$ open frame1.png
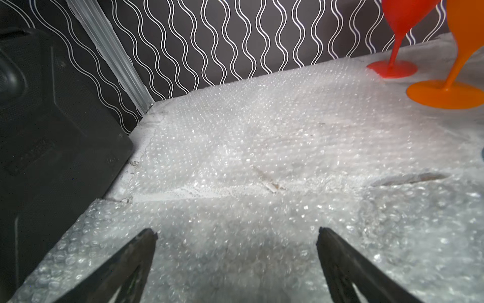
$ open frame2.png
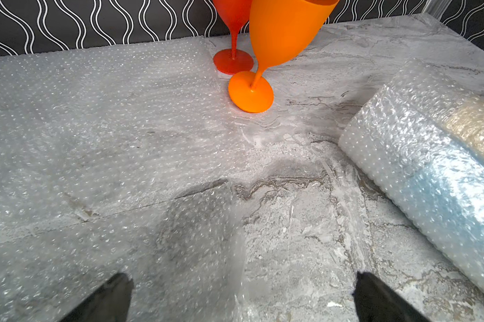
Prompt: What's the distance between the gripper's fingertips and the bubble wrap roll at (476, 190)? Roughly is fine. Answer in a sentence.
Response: Right now, the bubble wrap roll at (476, 190) is 24 cm from the gripper tips.

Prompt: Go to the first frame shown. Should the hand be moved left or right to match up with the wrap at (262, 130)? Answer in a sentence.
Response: Relative to the end effector, the wrap at (262, 130) falls on the right.

